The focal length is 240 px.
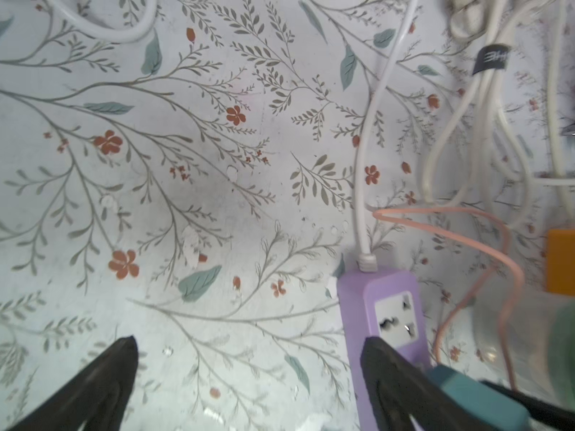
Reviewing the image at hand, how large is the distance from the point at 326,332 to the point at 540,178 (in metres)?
0.29

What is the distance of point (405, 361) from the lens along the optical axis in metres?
0.08

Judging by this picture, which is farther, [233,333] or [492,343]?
[492,343]

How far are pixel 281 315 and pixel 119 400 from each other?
118mm

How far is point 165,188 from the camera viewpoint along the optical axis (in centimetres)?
15.5

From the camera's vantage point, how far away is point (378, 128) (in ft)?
0.74

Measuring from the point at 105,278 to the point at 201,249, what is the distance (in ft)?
0.20

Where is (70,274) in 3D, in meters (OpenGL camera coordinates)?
(-0.133, -0.034, -0.132)

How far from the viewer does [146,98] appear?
15.4 centimetres

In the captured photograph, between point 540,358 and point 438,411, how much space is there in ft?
1.00

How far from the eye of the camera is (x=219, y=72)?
17.4 centimetres

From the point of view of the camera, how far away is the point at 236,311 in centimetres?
16.8

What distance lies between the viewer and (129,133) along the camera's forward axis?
149 mm

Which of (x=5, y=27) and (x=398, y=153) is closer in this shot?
(x=5, y=27)

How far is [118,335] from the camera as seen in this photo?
0.457 feet

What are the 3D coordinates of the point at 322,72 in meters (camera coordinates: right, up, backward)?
(0.028, 0.113, -0.207)

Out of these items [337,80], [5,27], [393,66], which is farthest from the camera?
[393,66]

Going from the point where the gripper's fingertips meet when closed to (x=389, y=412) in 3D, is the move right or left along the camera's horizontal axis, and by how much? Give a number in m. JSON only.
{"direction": "right", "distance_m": 0.047}

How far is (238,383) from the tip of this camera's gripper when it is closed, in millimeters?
96

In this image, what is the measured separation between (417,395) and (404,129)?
212mm

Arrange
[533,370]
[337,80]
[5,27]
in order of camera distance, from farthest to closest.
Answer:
[533,370] > [337,80] > [5,27]

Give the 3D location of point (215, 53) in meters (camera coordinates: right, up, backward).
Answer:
(-0.055, 0.113, -0.173)

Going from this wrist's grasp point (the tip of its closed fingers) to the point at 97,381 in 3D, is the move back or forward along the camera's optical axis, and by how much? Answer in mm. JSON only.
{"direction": "back", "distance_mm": 32}

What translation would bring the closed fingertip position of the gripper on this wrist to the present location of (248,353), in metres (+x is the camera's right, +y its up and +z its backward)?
(-0.015, -0.042, -0.075)

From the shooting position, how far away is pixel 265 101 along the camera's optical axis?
186 mm

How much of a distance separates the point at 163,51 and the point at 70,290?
0.528 feet

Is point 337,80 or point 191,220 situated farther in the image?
point 337,80
